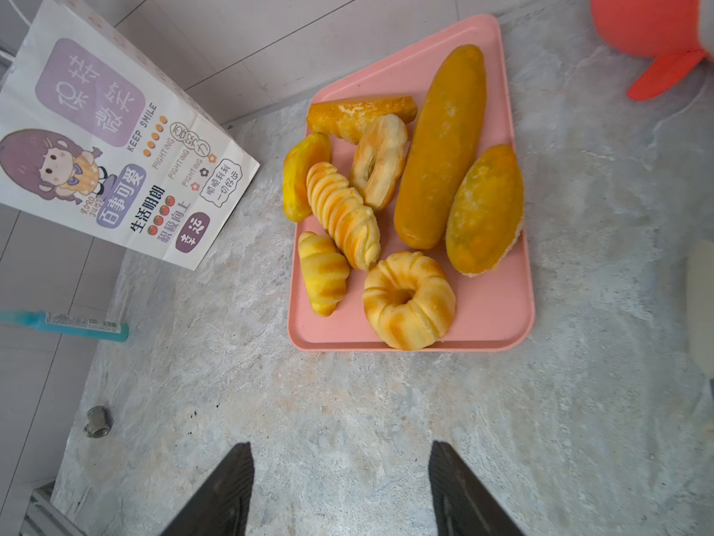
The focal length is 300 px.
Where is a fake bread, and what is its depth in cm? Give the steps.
Position in the image: (441, 147)
Opposite edges: (416, 248), (471, 45)
Size in the image = sqrt((471 - 416)^2 + (248 - 45)^2) = 210 px
True size ≈ 20.4 cm
Distance from the camera = focal length * true size / size in the image = 300 * 20.4 / 210 = 29.1 cm
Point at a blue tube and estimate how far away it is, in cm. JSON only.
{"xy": [65, 324], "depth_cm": 50.8}
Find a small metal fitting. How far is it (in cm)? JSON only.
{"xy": [98, 421], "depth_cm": 53.2}
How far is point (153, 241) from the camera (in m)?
0.465
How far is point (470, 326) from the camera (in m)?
0.290
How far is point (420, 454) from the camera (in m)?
0.286
